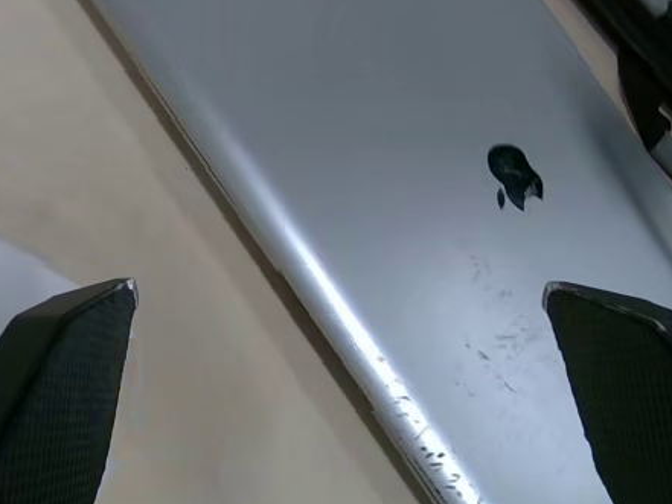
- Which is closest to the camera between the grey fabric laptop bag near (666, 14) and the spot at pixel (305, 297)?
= spot at pixel (305, 297)
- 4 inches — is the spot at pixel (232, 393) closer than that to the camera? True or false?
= false
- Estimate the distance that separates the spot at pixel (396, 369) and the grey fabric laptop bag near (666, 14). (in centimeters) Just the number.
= 32.4
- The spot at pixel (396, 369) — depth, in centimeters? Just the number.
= 18.5
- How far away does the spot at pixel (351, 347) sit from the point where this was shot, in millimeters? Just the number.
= 181
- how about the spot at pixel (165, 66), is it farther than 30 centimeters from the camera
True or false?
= false
